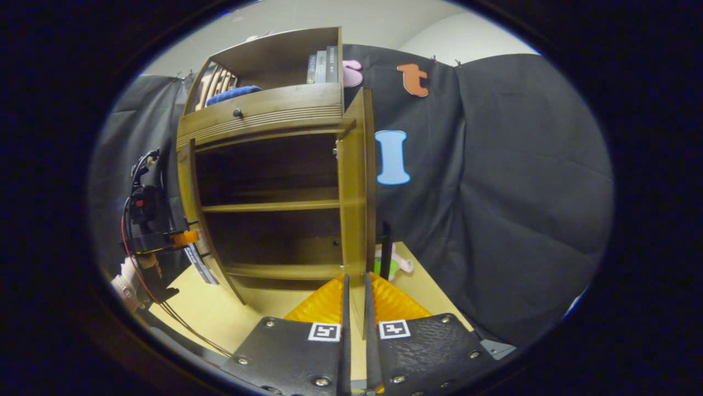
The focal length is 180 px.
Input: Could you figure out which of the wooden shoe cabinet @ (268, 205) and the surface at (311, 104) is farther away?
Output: The wooden shoe cabinet @ (268, 205)
